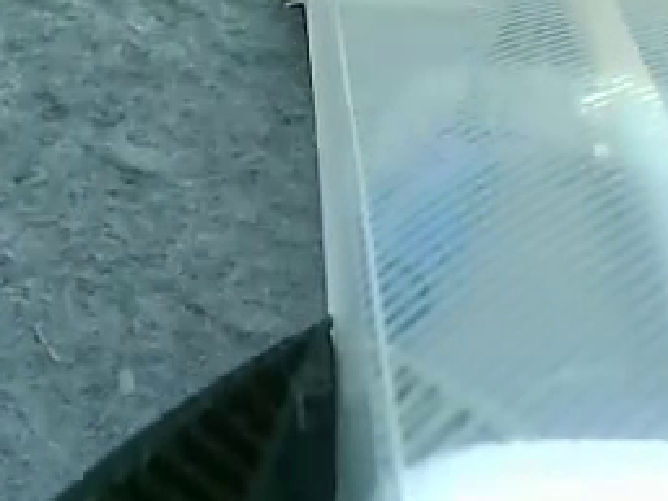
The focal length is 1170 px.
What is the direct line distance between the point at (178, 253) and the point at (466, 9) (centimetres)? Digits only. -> 9.0
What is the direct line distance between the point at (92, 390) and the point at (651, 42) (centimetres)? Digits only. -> 15.1
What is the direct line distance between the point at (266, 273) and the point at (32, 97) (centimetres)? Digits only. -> 6.9
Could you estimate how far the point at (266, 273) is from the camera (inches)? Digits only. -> 11.0
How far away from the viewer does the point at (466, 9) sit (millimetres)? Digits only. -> 244
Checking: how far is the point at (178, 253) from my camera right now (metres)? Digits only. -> 0.279
